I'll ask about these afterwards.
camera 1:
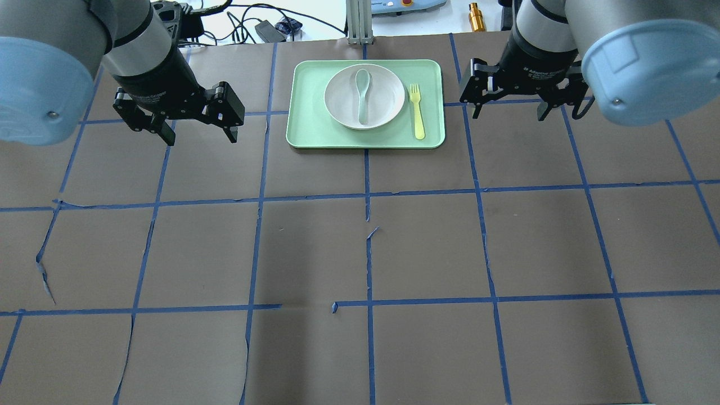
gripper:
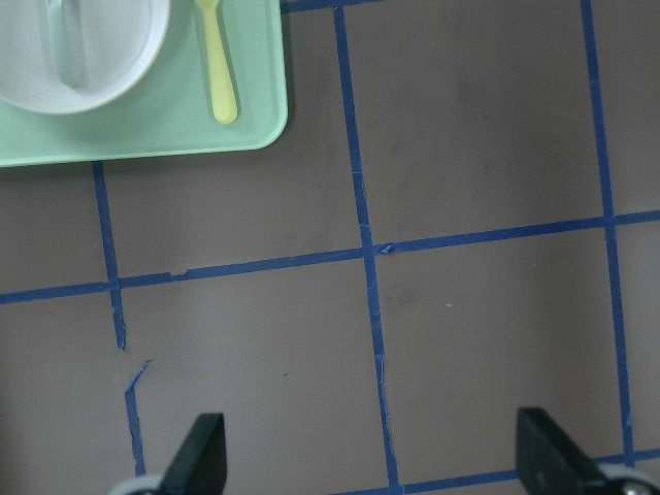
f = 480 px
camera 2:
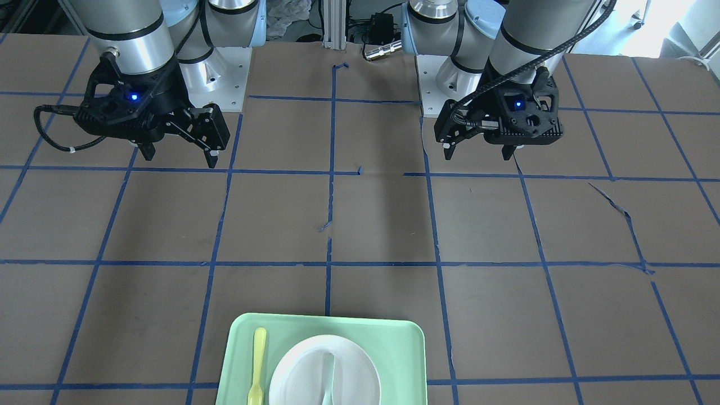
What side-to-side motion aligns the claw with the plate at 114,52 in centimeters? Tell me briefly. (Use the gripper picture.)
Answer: About 21.4 cm left.
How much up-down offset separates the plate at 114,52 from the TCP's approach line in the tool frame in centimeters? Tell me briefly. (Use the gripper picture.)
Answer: 20.9 cm up in the tool frame.
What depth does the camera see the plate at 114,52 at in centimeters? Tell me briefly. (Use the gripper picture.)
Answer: Roughly 43.9 cm.
